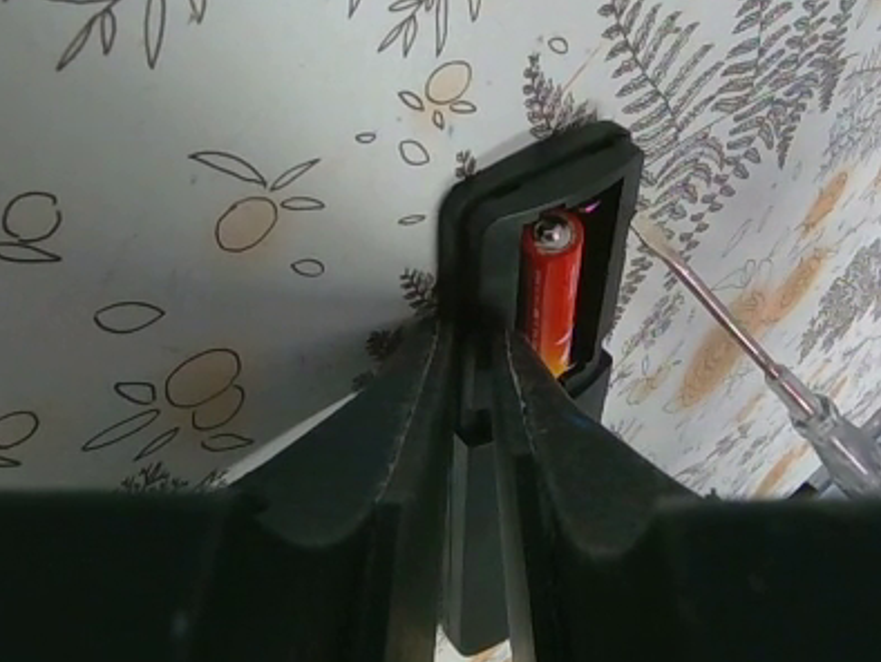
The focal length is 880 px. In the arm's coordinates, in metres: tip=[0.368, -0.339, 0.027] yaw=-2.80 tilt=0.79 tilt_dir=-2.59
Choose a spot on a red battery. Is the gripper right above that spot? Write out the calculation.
Red battery: pixel (553, 240)
Going straight down, the gripper lands at: (470, 344)
Error right in the image ≈ 0.015 m
Error up in the image ≈ 0.016 m
Image right, in the arm's axes = (cos(yaw), sin(yaw)) = (cos(-2.80), sin(-2.80)) = (-0.942, -0.335)
Image up, in the arm's axes = (-sin(yaw), cos(yaw)) = (0.335, -0.942)
Move = error right × image right + error up × image up = 0.015 × (-0.942, -0.335) + 0.016 × (0.335, -0.942) = (-0.009, -0.020) m
Target = tip + move = (0.368, -0.339) + (-0.009, -0.020) = (0.359, -0.359) m
Distance to move = √((-0.009)² + (-0.020)²) = 0.022 m
Lined up (within 0.02 m)? 0.022 ≥ 0.02, so no
